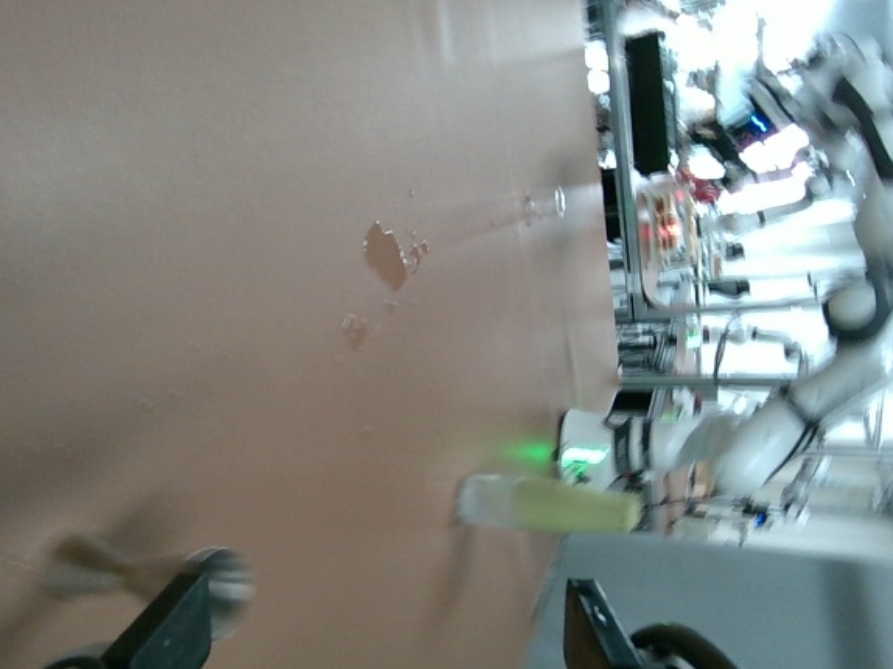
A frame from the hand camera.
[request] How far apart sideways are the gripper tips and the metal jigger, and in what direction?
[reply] Close to 7.9 inches to the left.
